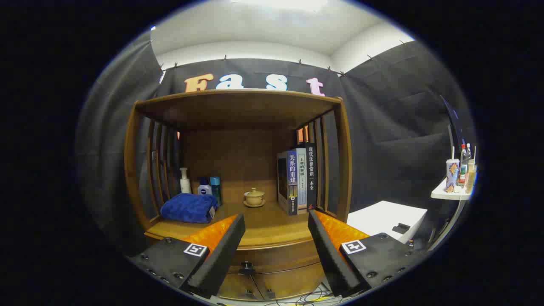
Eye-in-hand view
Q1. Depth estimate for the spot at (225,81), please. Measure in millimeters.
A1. 732

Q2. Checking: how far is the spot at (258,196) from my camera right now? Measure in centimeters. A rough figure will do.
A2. 52

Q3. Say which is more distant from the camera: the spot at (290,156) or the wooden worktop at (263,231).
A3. spot at (290,156)

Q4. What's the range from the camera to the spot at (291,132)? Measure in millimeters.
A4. 692

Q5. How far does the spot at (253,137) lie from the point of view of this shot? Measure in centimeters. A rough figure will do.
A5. 64

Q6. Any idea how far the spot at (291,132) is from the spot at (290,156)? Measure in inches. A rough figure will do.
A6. 11

